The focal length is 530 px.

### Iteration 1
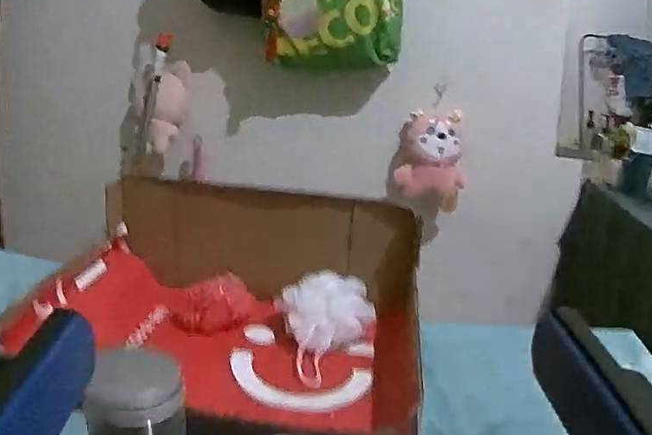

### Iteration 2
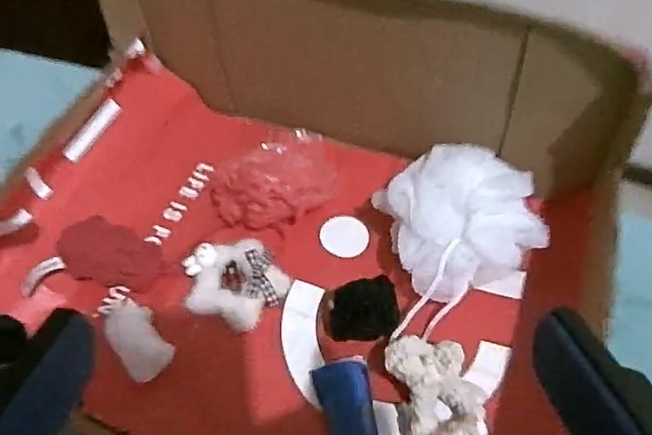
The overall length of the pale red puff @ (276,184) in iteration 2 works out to 8.0 cm.
